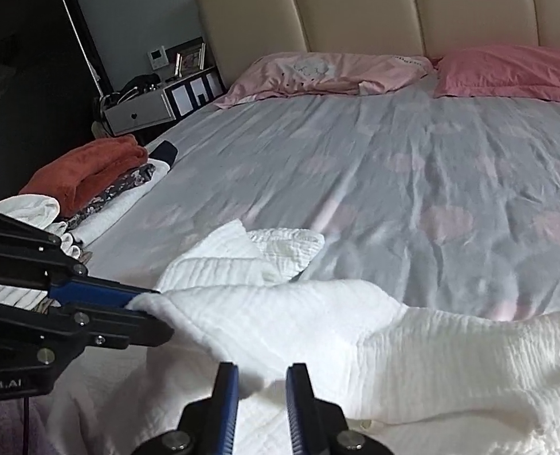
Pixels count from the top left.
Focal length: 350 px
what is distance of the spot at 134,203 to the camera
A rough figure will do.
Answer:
0.68 meters
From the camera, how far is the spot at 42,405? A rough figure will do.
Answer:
0.28 meters
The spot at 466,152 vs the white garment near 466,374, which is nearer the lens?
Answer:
the white garment near 466,374
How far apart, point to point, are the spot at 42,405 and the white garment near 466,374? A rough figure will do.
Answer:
0.40 meters
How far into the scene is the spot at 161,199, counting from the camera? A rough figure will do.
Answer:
0.66 meters
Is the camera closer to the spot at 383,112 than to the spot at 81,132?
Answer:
yes
